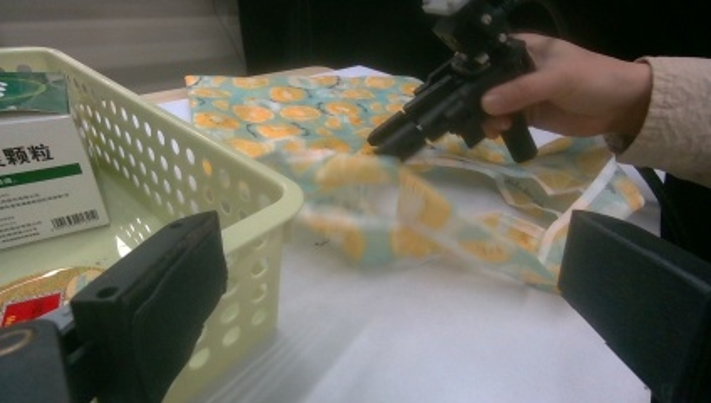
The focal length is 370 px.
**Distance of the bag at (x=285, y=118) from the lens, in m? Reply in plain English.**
The bag at (x=285, y=118) appears at a camera distance of 0.411 metres.

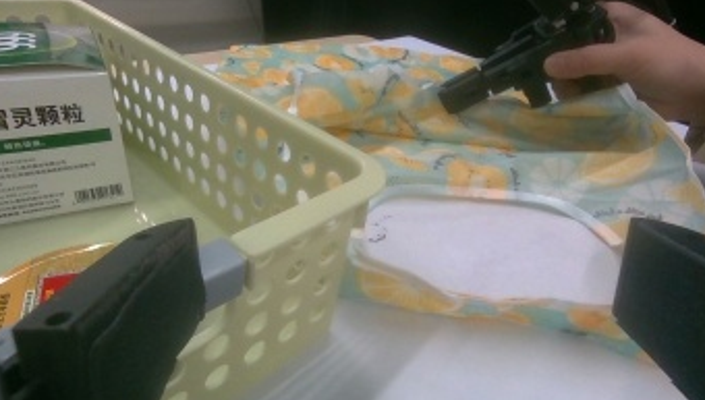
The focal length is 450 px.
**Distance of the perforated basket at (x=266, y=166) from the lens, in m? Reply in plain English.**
The perforated basket at (x=266, y=166) appears at a camera distance of 0.199 metres.

